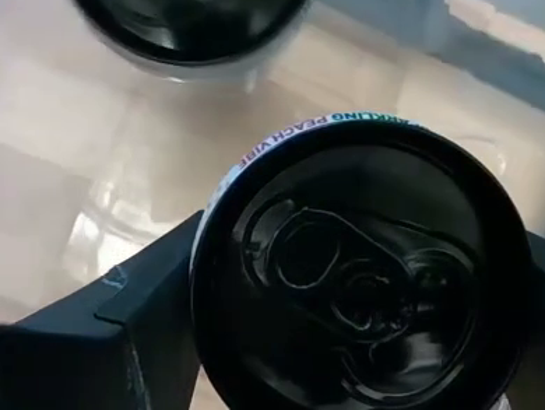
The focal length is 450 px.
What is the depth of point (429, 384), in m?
0.08
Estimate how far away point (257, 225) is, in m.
0.08
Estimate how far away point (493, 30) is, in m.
0.28
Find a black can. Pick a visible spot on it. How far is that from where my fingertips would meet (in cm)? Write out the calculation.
Where the fingertips would meet: pixel (349, 235), depth ~ 10.9 cm
Black can: pixel (361, 281), depth ~ 7.9 cm
Forward = object depth - fingertip depth = 7.9 - 10.9 = -3.0 cm
Right of the fingertips ~ -0.1 cm
Down from the fingertips ~ 0.3 cm
Straight-line distance = sqrt(forward**2 + right**2 + down**2) = sqrt((-3.0)**2 + (-0.1)**2 + 0.3**2) = 3.0 cm
